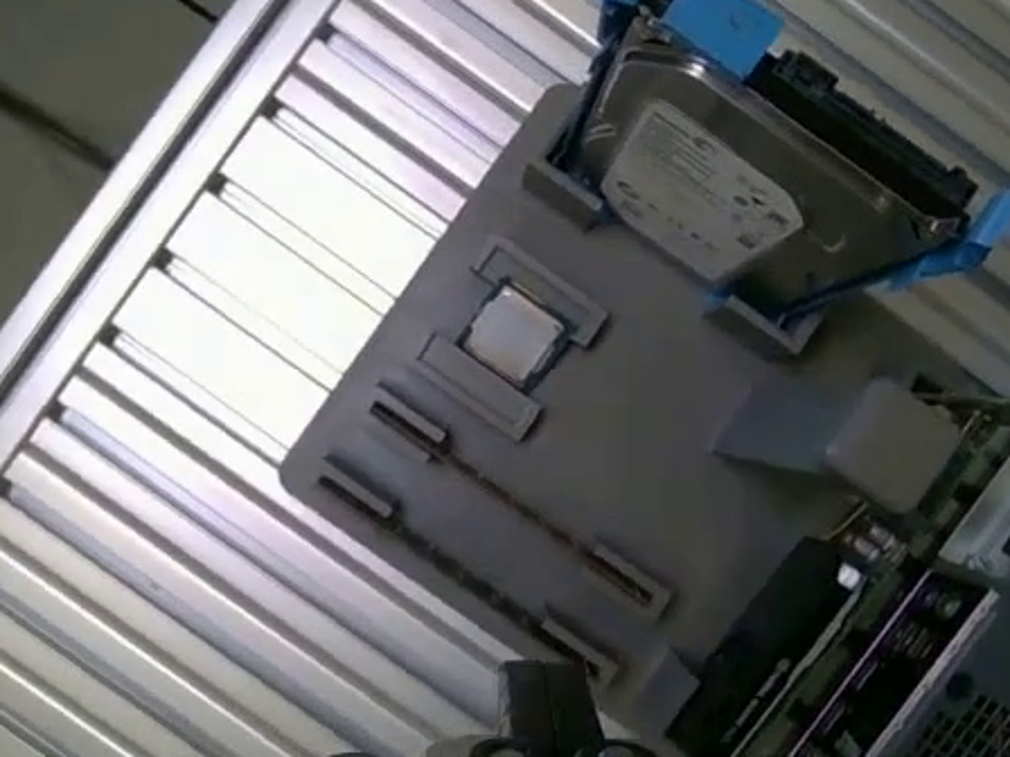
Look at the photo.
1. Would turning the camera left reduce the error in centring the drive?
No.
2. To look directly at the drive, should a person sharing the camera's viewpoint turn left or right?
Right.
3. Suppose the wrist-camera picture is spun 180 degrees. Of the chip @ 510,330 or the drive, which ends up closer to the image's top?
The chip.
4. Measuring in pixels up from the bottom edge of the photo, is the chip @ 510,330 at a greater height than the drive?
No.
